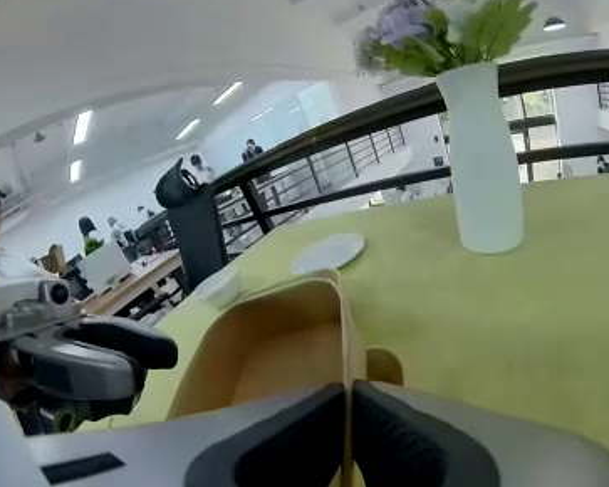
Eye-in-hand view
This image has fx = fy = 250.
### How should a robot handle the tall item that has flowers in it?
Grip its body gently and keep it upright.

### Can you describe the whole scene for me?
The camera looks across a table with a yellow-green top, next to a dark railing, with the gripper's black fingertips in the foreground. A tan open container, white dishes and a white vase of flowers are on the table. Behind the railing is a bright indoor space with ceiling lights, desks and some people.

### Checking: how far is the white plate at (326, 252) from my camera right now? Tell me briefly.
Depth: 19.5 in.

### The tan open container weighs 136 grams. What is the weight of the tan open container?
136 grams

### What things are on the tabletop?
A tan open container, white dishes and a white vase with flowers.

